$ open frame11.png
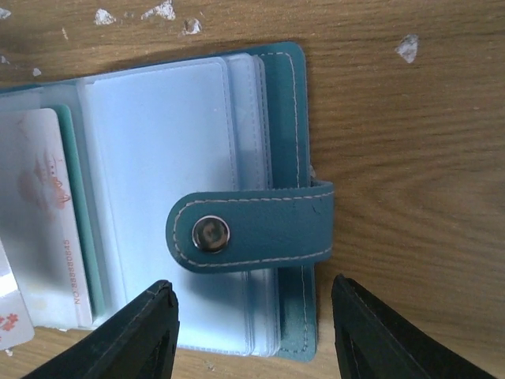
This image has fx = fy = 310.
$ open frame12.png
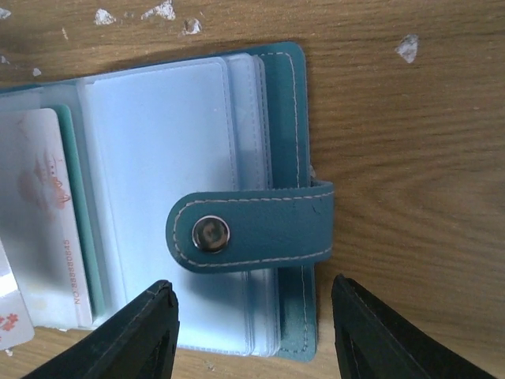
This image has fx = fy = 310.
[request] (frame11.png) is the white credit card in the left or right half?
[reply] Left.
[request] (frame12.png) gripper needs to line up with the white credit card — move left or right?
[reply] Left.
